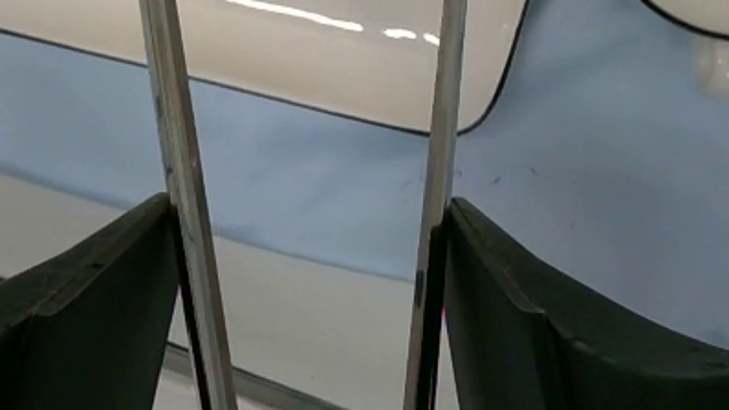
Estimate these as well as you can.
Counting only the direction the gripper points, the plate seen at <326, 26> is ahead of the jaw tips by 13.6 cm.
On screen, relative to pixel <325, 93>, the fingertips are lower.
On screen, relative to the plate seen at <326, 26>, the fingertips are lower.
